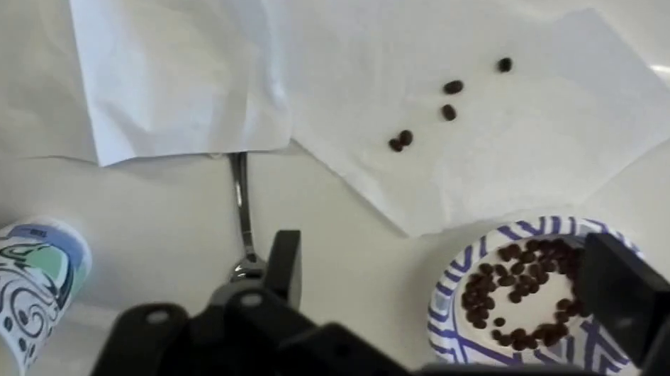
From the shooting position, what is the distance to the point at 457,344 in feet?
1.220

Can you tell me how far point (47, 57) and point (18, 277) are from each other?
0.130m

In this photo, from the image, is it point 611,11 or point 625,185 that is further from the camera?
point 625,185

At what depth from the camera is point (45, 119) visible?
32.9cm

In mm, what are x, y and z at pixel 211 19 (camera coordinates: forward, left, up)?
(306, 72, 98)

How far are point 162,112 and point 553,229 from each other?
252 mm

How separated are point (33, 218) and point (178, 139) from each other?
4.59 inches

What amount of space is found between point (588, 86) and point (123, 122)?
28.7cm

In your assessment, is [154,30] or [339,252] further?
[339,252]

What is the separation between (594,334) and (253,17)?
31.3cm

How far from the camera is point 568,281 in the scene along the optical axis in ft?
1.185

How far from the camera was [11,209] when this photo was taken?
1.164 feet

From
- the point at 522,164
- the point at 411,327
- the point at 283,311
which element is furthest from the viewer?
the point at 411,327

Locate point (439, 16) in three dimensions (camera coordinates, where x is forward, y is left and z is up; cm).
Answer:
(30.4, -6.1, 10.0)

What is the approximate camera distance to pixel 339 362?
0.288ft

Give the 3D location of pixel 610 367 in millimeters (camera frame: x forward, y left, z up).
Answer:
(357, -191, -125)

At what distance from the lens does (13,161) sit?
0.342 meters

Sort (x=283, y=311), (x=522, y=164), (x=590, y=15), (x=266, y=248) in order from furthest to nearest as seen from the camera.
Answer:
(x=266, y=248) → (x=522, y=164) → (x=590, y=15) → (x=283, y=311)

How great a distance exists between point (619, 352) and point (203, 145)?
31.2 centimetres

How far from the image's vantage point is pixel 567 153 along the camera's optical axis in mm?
334

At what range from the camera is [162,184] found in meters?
0.347

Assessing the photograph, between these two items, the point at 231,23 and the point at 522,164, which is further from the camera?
the point at 522,164

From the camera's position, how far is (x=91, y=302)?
1.258 ft
